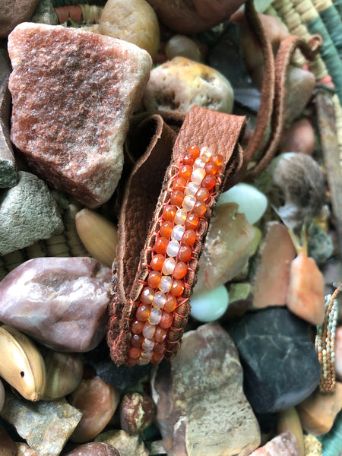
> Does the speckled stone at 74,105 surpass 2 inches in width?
nope
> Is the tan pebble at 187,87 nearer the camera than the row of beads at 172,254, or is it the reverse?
Closer: the row of beads
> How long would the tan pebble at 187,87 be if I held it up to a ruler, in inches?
Roughly 1.0 inches at its longest.
